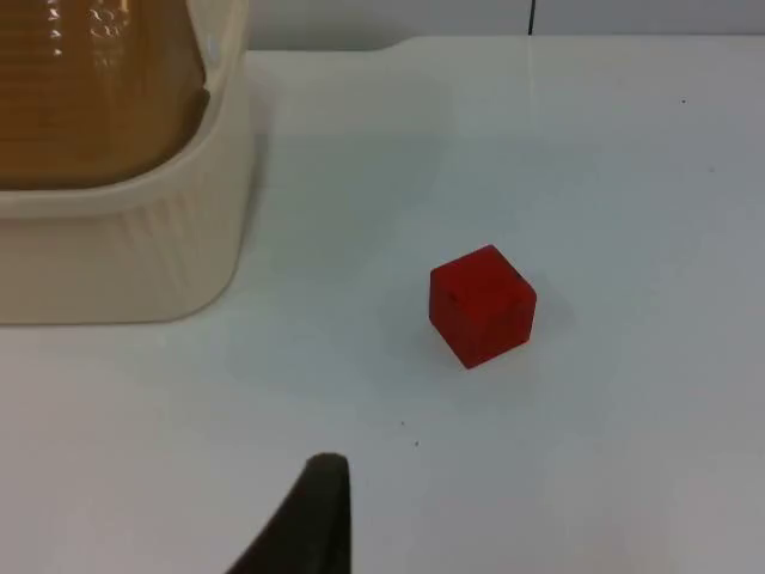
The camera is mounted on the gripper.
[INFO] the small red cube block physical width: 2.8 in.
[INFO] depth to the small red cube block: 17.6 in.
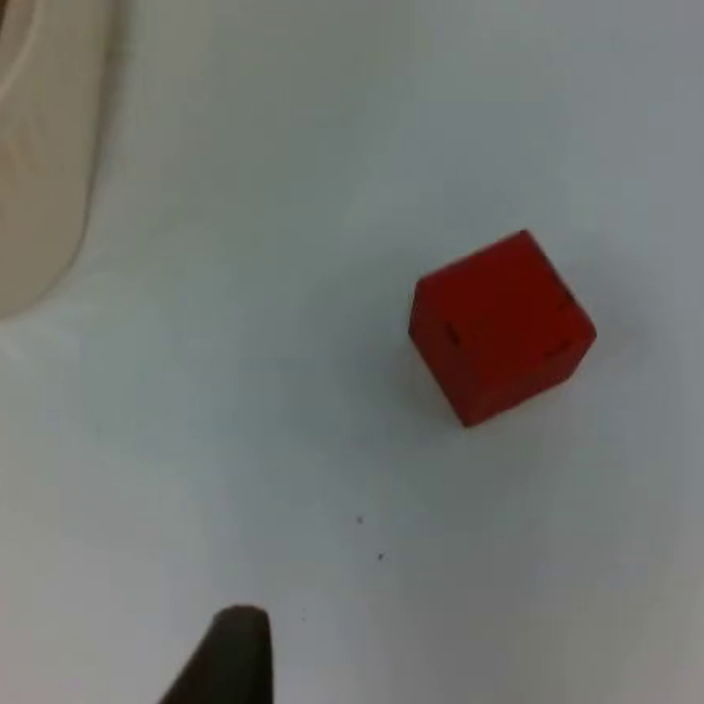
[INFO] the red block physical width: 2.6 in.
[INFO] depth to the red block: 14.1 in.
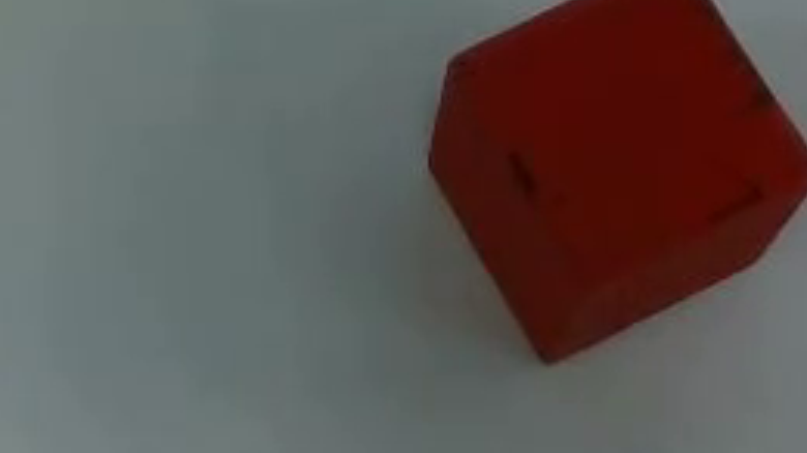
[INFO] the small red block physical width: 2.6 in.
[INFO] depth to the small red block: 13.3 in.
